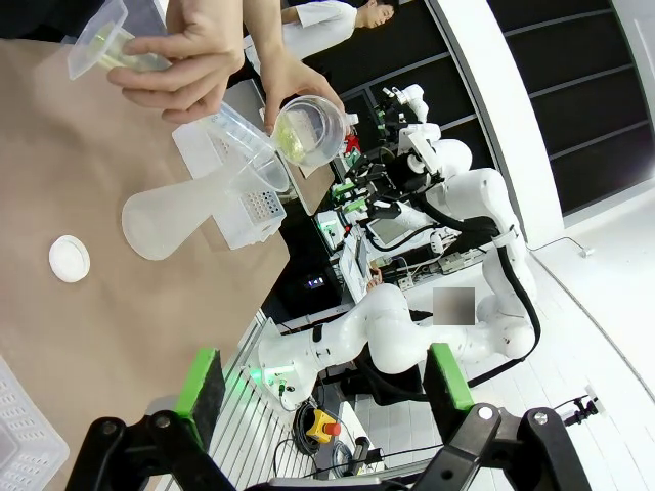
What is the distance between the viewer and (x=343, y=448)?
103.4 cm

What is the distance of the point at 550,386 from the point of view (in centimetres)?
254.0

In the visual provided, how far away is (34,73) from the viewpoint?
0.345 m

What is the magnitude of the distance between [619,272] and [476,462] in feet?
14.618

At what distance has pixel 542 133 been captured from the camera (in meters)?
4.299

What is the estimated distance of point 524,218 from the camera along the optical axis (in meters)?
4.582

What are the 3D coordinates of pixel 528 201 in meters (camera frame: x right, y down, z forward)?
(2.773, -0.699, 4.502)

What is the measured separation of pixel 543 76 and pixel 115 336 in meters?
5.457

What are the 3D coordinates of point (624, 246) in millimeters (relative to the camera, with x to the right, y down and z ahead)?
(3658, -75, 3465)

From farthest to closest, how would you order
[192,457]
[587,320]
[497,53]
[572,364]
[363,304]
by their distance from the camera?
[497,53] > [587,320] > [572,364] > [363,304] > [192,457]

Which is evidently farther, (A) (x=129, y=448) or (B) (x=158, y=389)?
(B) (x=158, y=389)

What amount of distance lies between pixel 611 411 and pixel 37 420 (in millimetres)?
3098

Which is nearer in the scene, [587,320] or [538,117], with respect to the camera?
[587,320]

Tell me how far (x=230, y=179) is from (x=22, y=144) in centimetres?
27.9

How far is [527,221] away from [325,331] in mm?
4676

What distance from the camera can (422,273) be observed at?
5235mm

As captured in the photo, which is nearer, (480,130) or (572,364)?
(572,364)

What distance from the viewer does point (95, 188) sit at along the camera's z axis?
0.429 m

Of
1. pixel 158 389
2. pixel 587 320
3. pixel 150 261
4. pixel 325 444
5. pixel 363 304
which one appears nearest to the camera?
pixel 158 389

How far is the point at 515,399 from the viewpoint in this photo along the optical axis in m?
2.633

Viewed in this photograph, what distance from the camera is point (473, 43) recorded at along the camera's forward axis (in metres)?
3.930

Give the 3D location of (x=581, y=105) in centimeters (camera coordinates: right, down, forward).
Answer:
(361.5, -206.4, 403.5)

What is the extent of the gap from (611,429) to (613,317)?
1327mm
